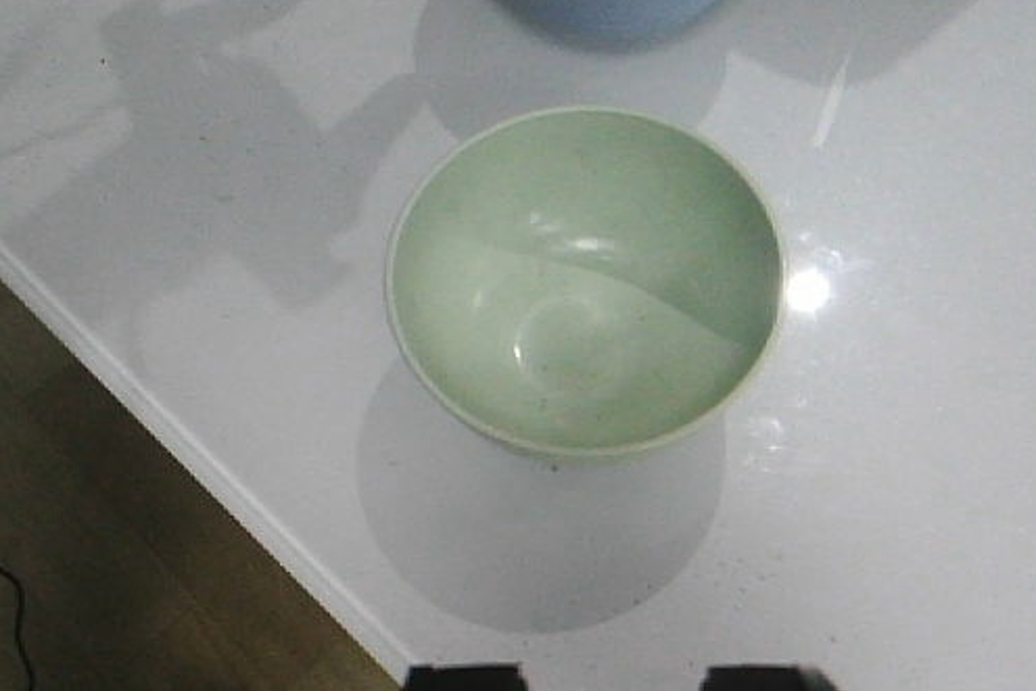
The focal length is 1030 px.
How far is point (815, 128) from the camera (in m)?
0.44
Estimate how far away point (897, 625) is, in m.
0.36
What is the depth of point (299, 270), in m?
0.41
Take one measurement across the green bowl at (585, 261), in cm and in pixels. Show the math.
Actual span ≈ 12.7 cm
Edges: (456, 151), (713, 408)
Span in pixels = √((713 - 456)² + (408 - 151)²) = 363 px
